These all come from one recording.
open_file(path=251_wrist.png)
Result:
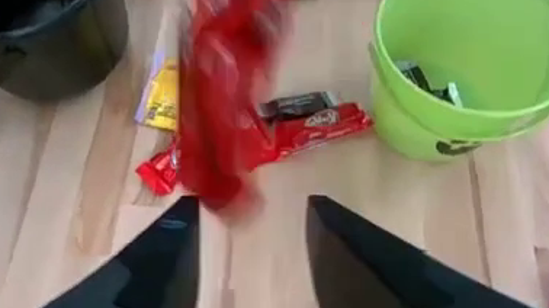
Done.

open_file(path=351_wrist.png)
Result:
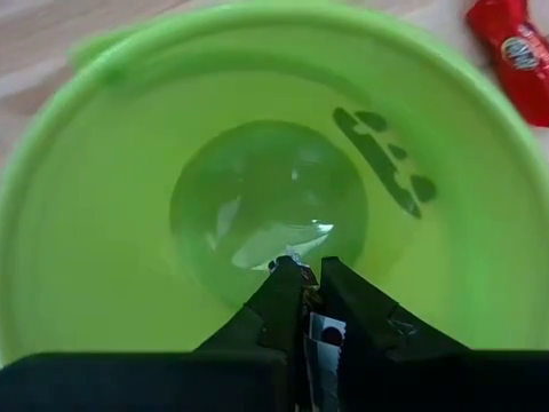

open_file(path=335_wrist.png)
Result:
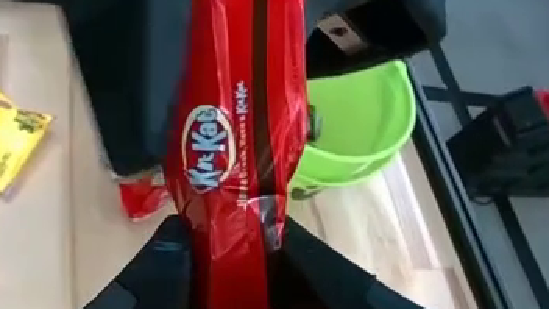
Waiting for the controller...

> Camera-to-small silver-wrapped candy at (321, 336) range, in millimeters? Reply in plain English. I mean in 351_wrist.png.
Measured from the camera, the small silver-wrapped candy at (321, 336) is 87 millimeters away.
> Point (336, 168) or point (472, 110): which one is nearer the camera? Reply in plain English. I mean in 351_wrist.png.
The nearer to the camera, of point (336, 168) and point (472, 110), is point (472, 110).
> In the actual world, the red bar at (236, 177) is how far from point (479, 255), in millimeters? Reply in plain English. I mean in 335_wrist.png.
distance from the red bar at (236, 177) to point (479, 255) is roughly 459 millimeters
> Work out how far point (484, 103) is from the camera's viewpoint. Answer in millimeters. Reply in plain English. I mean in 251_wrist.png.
As far as I can tell, point (484, 103) is 454 millimeters from the camera.
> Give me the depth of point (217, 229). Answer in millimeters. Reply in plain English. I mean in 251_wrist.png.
Seen from the camera, point (217, 229) lies at a depth of 411 millimeters.
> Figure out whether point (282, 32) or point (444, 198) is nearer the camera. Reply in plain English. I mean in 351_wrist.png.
The nearer to the camera, of point (444, 198) and point (282, 32), is point (282, 32).
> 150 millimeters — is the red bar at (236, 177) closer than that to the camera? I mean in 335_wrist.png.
Yes
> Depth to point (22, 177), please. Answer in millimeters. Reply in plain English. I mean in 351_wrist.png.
As far as I can tell, point (22, 177) is 86 millimeters from the camera.
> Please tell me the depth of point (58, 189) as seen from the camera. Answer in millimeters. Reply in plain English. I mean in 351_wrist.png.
Point (58, 189) appears at a camera distance of 97 millimeters.
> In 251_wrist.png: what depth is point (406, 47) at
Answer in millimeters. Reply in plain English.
The distance from the camera to point (406, 47) is 458 millimeters.
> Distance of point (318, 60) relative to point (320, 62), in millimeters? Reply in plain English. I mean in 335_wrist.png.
A string stretched from point (320, 62) to point (318, 60) would measure 1 millimeter.
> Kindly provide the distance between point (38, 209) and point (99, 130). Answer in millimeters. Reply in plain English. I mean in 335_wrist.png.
The real-world distance between point (38, 209) and point (99, 130) is approximately 308 millimeters.
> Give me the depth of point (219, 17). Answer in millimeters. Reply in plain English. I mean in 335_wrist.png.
Point (219, 17) sits 99 millimeters from the camera.
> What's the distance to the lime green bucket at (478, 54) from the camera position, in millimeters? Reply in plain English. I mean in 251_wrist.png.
The distance from the camera to the lime green bucket at (478, 54) is 452 millimeters.
